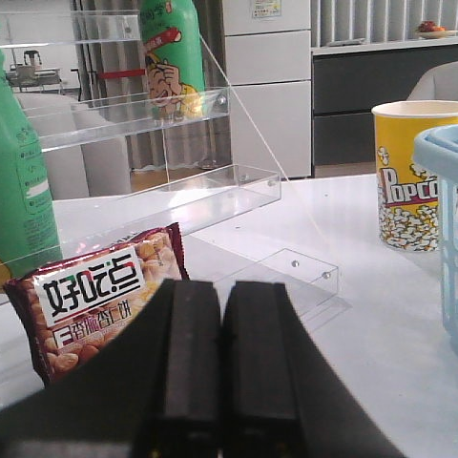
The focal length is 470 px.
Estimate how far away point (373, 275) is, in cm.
55.2
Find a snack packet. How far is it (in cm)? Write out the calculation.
Pixel: (73, 302)
Edges: (26, 333), (183, 263)
Size in the image = sqrt((183 - 26)^2 + (333 - 263)^2) = 172 px
Physical size: about 13.1 cm
Depth = focal length * physical size / size in the image = 470 * 13.1 / 172 = 35.8 cm
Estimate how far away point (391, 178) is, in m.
0.581
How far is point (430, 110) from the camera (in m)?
0.612
